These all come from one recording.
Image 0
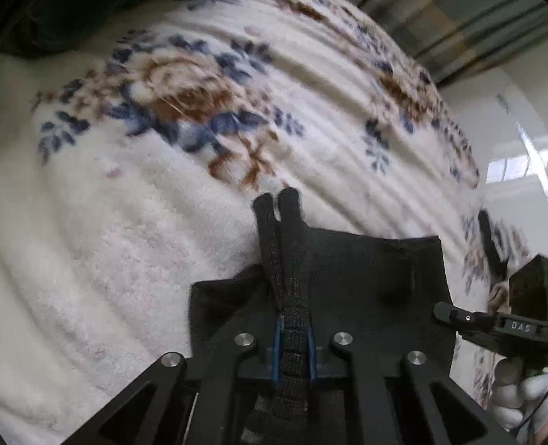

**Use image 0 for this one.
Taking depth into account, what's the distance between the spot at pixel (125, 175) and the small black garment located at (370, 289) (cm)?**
distance from the spot at pixel (125, 175) to the small black garment located at (370, 289) is roughly 20.5 cm

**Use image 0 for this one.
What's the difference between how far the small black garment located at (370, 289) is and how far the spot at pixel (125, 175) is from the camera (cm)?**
Along the optical axis, the small black garment located at (370, 289) lies beyond the spot at pixel (125, 175) by 6.3 cm.

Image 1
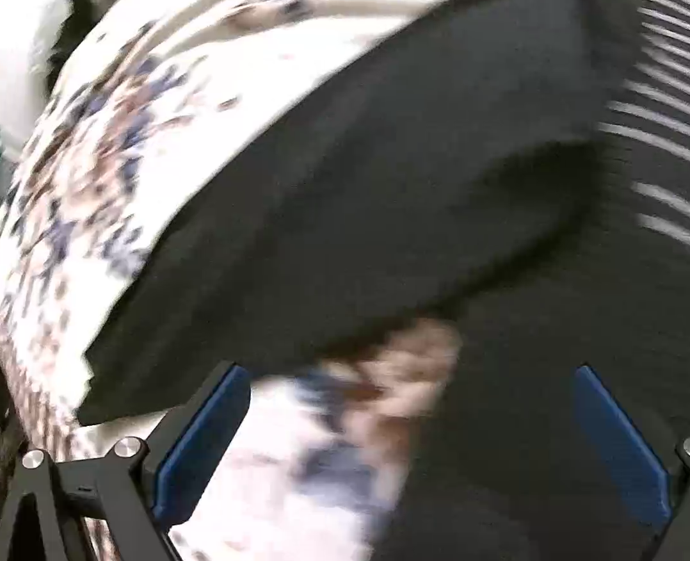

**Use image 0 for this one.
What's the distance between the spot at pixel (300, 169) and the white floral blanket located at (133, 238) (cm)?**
The distance of the spot at pixel (300, 169) from the white floral blanket located at (133, 238) is about 14.1 cm.

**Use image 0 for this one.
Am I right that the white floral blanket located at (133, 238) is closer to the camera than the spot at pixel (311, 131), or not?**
yes

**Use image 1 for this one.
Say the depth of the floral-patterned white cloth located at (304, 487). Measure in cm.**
The floral-patterned white cloth located at (304, 487) is at a depth of 18.3 cm.

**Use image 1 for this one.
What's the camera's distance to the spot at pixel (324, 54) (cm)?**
The depth of the spot at pixel (324, 54) is 24.7 cm.

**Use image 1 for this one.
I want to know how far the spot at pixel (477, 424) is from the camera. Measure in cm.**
The z-distance from the camera to the spot at pixel (477, 424) is 16.1 cm.

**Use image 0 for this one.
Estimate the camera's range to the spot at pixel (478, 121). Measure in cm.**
From where the picture was taken, the spot at pixel (478, 121) is about 70.8 cm away.

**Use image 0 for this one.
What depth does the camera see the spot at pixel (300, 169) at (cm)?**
The camera's distance to the spot at pixel (300, 169) comes out to 19.9 cm.

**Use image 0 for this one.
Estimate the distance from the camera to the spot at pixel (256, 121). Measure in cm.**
The spot at pixel (256, 121) sits 18.9 cm from the camera.

